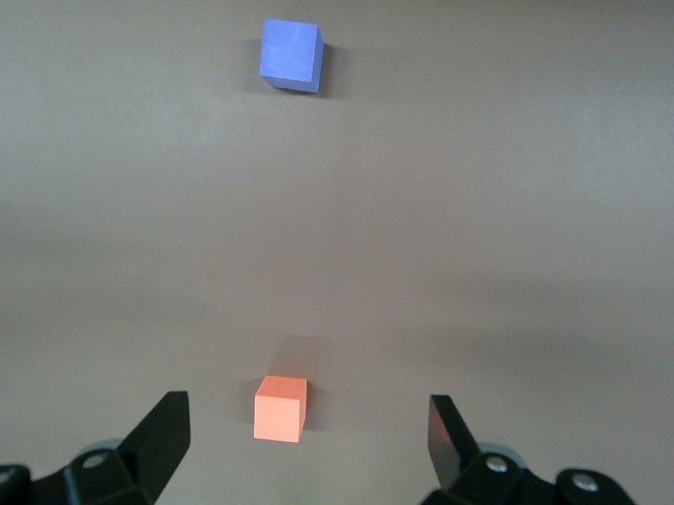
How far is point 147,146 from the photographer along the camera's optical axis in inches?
21.15

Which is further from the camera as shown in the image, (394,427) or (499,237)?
(394,427)

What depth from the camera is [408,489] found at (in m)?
0.610

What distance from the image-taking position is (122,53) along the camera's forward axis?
517 mm

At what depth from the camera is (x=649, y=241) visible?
517 mm

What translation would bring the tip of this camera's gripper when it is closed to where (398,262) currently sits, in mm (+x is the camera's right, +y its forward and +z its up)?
(89, 380, 49)

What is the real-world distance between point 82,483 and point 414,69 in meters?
0.514

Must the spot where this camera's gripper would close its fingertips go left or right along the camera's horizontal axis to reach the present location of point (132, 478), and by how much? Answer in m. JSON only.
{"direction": "left", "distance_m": 0.046}

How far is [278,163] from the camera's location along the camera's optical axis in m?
0.530

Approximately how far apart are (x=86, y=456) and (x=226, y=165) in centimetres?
46.4

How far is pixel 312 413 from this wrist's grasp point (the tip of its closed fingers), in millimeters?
468

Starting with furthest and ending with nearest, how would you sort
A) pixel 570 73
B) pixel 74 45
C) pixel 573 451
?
pixel 573 451 → pixel 74 45 → pixel 570 73

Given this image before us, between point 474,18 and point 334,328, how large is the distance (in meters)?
0.430

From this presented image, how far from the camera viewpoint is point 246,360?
587 millimetres

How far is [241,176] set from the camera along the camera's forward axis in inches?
21.12

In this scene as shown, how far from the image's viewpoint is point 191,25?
50.5cm

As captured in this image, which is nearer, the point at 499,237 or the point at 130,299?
the point at 499,237

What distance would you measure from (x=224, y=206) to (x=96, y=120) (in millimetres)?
204

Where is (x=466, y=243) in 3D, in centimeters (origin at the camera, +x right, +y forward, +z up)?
(16.5, 53.4, 1.4)

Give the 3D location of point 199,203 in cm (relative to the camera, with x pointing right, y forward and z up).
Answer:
(-18.8, 54.7, 6.8)

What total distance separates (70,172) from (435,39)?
510 millimetres

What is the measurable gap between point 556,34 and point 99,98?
1.897ft

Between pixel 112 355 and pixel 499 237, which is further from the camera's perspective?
pixel 112 355

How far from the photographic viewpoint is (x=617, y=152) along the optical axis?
500mm

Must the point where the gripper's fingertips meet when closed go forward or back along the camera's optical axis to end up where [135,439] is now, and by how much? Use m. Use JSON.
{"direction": "back", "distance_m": 0.046}

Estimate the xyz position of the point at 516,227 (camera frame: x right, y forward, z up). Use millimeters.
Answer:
(229, 525, 34)

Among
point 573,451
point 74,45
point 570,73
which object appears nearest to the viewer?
point 570,73
